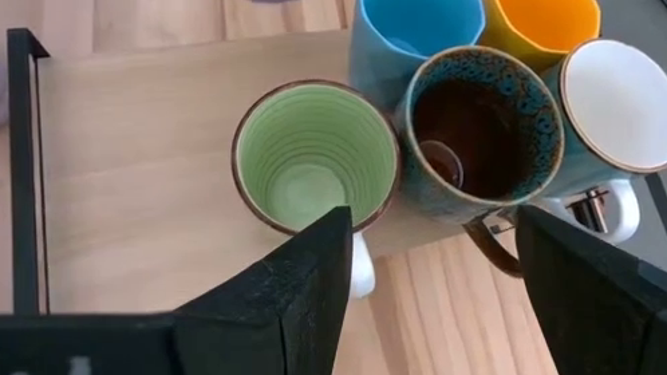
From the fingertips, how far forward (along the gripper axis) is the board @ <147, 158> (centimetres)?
18.7
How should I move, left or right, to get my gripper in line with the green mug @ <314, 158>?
left
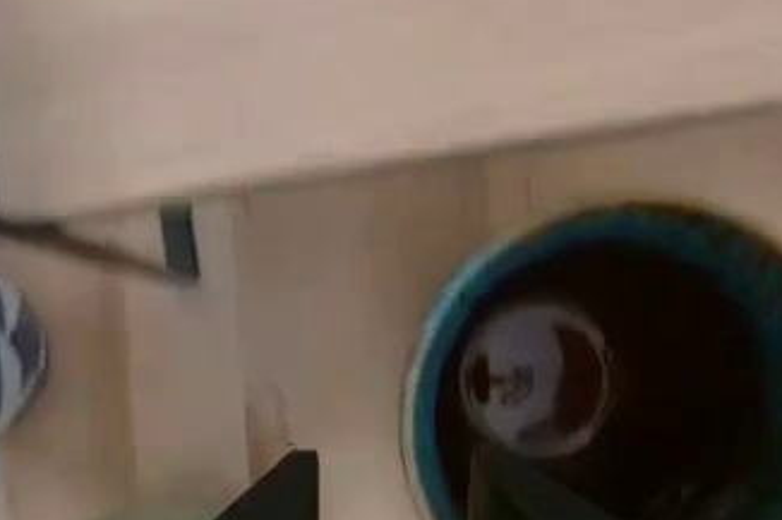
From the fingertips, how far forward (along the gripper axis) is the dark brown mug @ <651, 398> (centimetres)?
13.5
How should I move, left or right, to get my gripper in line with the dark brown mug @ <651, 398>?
right
